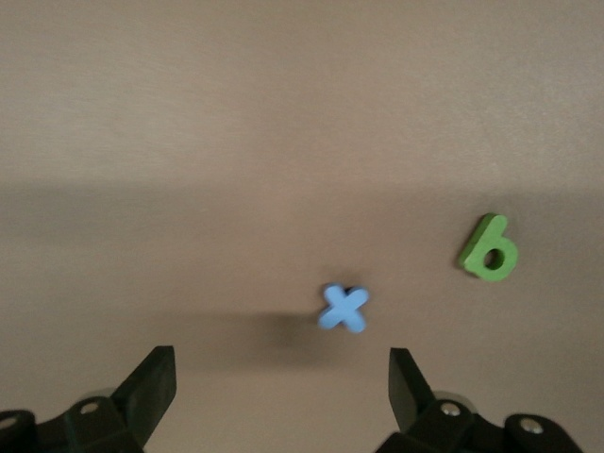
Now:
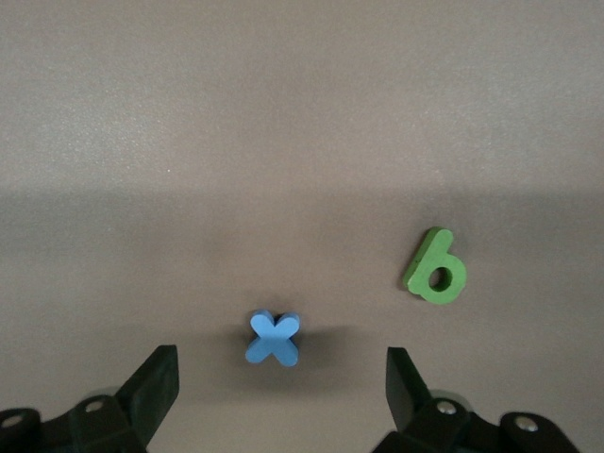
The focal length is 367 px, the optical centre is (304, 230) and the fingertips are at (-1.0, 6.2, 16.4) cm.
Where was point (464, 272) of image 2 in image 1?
[516, 253]
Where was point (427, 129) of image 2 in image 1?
[487, 126]
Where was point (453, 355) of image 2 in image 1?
[501, 328]
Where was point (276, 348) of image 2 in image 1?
[346, 316]
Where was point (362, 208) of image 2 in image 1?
[425, 195]
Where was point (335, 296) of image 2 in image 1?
[398, 272]
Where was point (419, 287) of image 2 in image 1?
[474, 265]
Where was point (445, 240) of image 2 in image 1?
[500, 224]
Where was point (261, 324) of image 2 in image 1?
[334, 295]
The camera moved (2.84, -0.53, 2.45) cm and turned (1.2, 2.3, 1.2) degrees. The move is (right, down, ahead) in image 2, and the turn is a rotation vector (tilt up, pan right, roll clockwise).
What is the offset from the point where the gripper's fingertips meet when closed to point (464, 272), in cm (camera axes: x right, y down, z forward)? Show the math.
In image 1: (516, 253)
Lens distortion: small
Without the rotation = (516, 253) rotated by (-1.2, -2.3, -1.2) degrees = (498, 256)
Disparity in x = 498 - 464 = 34 px
Pixels from centre = 498 - 304 = 194 px
Depth = (focal length * move right - pixels from centre * move ahead) / disparity = (367 * 2.84 - 194 * 2.45) / 34 = (1042.28 - 475.3) / 34 = 566.98 / 34 = 16.7 cm
Right of the camera = (x - centre x) * depth / focal length = (464 - 304) * 16.7 / 367 = 7.3 cm
Down from the camera = (y - centre y) * depth / focal length = (272 - 230) * 16.7 / 367 = 1.9 cm
From the fingertips = (right, down, depth) - fingertips = (7.3, 1.9, 16.7) - (-1.0, 6.2, 16.4) = (8.3, -4.3, 0.3) cm
Between the fingers? no
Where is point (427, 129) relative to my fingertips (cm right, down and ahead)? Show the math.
In image 1: (487, 126)
Lens distortion: small
Without the rotation = (487, 126) rotated by (-1.2, -2.3, -1.2) degrees = (466, 133)
Disparity in x = 466 - 427 = 39 px
Pixels from centre = 466 - 304 = 162 px
Depth = (focal length * move right - pixels from centre * move ahead) / disparity = (367 * 2.84 - 162 * 2.45) / 39 = (1042.28 - 396.9) / 39 = 645.38 / 39 = 16.5 cm
Right of the camera = (x - centre x) * depth / focal length = (427 - 304) * 16.5 / 367 = 5.5 cm
Down from the camera = (y - centre y) * depth / focal length = (129 - 230) * 16.5 / 367 = -4.5 cm
From the fingertips = (right, down, depth) - fingertips = (5.5, -4.5, 16.5) - (-1.0, 6.2, 16.4) = (6.5, -10.7, 0.1) cm
Between the fingers? no
